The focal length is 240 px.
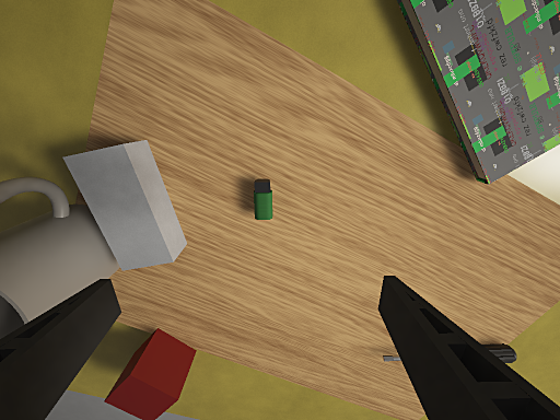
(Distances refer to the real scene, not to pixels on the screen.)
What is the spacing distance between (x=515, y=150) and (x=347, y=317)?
0.20 m

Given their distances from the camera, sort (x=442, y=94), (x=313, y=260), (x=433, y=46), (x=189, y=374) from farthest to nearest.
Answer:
1. (x=189, y=374)
2. (x=313, y=260)
3. (x=442, y=94)
4. (x=433, y=46)

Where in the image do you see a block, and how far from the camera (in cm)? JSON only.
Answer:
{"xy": [129, 203], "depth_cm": 17.8}

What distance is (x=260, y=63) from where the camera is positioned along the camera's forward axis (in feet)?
0.56

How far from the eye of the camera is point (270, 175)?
7.86 inches

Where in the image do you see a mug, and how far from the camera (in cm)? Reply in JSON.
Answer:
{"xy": [48, 255], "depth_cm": 15.8}

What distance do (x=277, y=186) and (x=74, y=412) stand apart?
7.038 ft

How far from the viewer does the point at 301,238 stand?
221mm

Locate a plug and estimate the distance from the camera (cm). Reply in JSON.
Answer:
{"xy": [263, 199], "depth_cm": 19.3}

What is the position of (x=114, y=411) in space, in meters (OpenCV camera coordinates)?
(-0.991, 1.207, 1.437)

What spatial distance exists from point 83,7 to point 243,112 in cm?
12.2

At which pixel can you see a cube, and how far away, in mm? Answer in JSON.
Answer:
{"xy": [152, 376], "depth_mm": 227}

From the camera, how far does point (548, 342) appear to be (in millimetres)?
265

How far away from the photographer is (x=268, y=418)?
32.1 centimetres

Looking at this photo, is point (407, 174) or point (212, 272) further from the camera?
point (212, 272)

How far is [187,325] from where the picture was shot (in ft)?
0.86

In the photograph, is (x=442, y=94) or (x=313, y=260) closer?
(x=442, y=94)

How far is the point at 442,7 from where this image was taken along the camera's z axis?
146 millimetres

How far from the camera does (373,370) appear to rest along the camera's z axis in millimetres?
284

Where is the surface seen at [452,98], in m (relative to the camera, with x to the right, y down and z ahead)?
(0.118, -0.076, 0.165)

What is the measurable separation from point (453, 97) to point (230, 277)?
0.763ft
